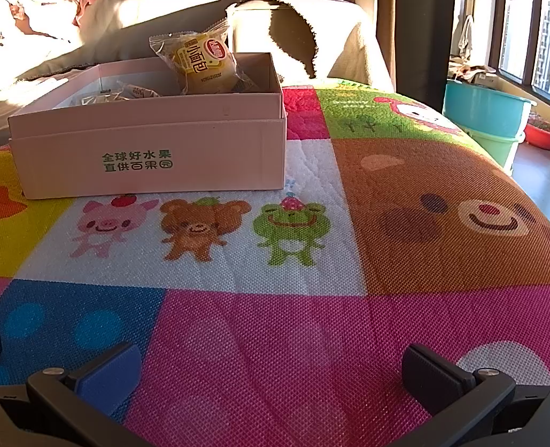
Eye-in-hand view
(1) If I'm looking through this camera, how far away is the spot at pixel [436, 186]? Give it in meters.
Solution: About 0.270 meters.
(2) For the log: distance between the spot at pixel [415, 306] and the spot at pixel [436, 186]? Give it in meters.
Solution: ~0.127 meters
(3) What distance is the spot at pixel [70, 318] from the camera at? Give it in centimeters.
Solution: 16.6 centimeters.
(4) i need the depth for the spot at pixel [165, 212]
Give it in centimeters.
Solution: It's about 24.6 centimeters away.
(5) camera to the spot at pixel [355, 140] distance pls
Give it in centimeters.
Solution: Approximately 34.5 centimeters.
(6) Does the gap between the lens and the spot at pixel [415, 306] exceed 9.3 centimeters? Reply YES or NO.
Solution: YES.
